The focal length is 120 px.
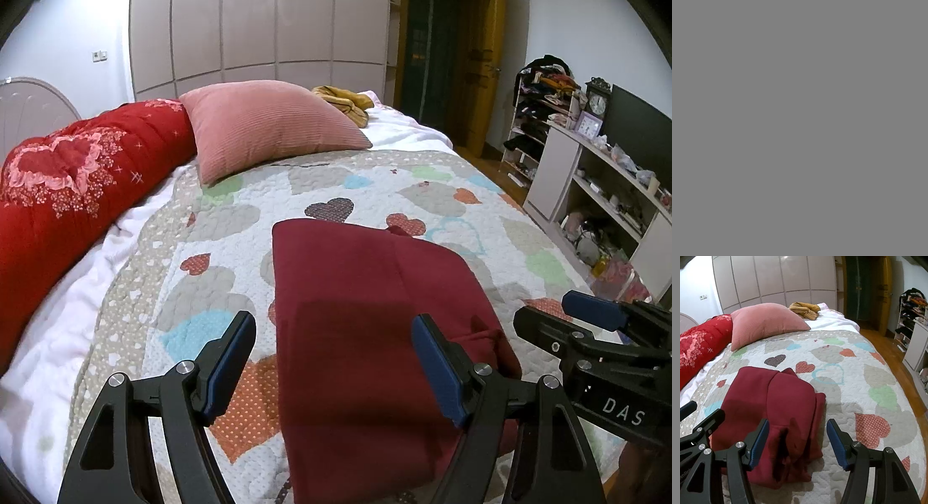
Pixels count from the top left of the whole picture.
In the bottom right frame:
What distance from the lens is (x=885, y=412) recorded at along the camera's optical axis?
22.9 centimetres

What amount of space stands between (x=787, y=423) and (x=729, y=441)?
10.7 cm

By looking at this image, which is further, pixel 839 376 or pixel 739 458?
pixel 839 376

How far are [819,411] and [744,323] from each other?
525 mm

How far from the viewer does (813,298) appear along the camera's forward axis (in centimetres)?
164.9

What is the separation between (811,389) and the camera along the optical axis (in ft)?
0.80

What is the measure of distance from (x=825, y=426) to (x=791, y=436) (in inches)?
3.80

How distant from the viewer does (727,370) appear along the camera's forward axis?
407 millimetres

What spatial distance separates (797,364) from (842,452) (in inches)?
12.93

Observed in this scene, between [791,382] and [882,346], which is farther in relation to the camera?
[882,346]

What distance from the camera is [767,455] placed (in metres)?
0.12

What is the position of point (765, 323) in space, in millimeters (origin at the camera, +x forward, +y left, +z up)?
(493, 177, 273)

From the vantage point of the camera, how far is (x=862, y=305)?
7.551 ft

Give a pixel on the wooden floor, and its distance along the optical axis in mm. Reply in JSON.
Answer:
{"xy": [891, 363], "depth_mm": 1288}

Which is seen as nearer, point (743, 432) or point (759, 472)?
point (759, 472)

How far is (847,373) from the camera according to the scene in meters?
0.33

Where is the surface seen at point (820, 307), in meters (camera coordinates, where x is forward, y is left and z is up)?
(0.995, -0.172, 0.722)

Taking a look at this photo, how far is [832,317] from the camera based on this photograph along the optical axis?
2.571ft
